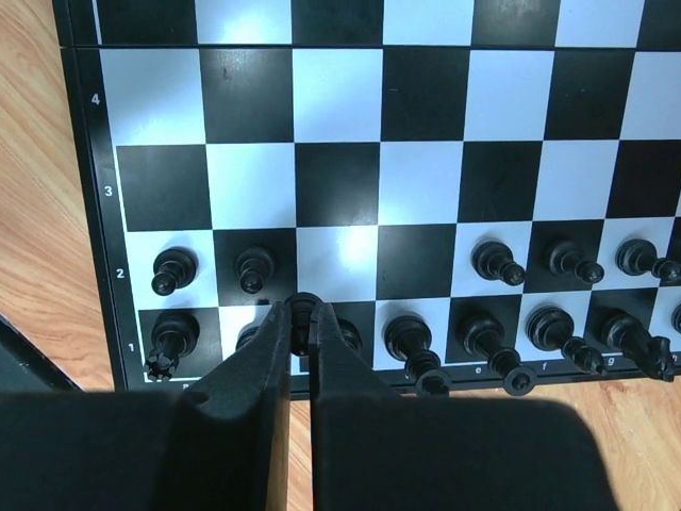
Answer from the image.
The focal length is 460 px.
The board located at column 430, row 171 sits 174 mm from the camera.
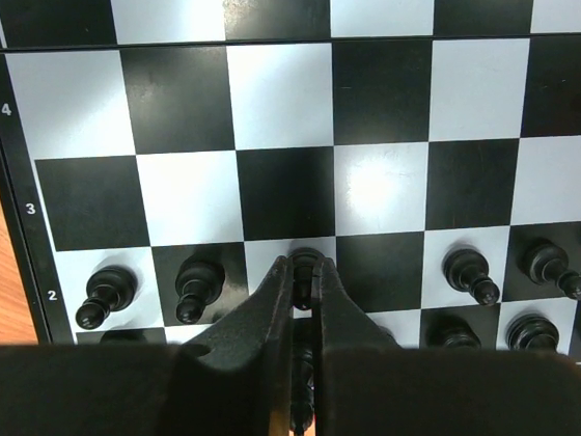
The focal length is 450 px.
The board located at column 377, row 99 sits 139 mm from the camera.
